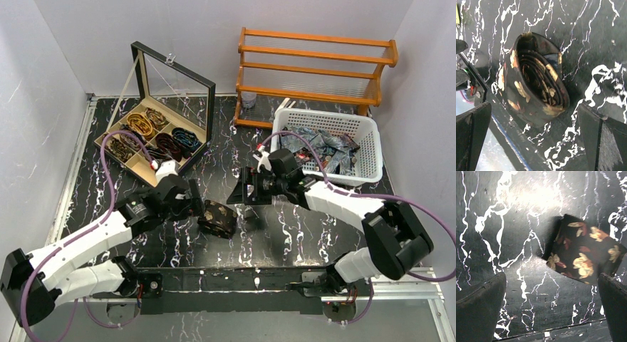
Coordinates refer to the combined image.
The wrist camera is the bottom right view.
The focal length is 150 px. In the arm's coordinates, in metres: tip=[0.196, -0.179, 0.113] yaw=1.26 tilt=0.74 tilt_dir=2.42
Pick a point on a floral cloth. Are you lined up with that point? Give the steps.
Floral cloth: pixel (584, 254)
Going straight down, the gripper lands at: (530, 256)
Offset right in the picture ≈ 0.055 m
Offset up in the picture ≈ 0.012 m
Picture right, in the arm's axes = (cos(yaw), sin(yaw)) = (cos(1.26), sin(1.26)) = (0.306, 0.952)
Picture up, in the arm's axes = (-sin(yaw), cos(yaw)) = (-0.952, 0.306)
Move = offset right · picture right + offset up · picture up = 0.055 · (0.306, 0.952) + 0.012 · (-0.952, 0.306) = (0.005, 0.056) m
New position = tip + move = (0.196, -0.179) + (0.005, 0.056) = (0.201, -0.123) m
Distance to move = √(0.005² + 0.056²) = 0.056 m
Lined up (within 0.02 m)? 0.056 ≥ 0.02, so no
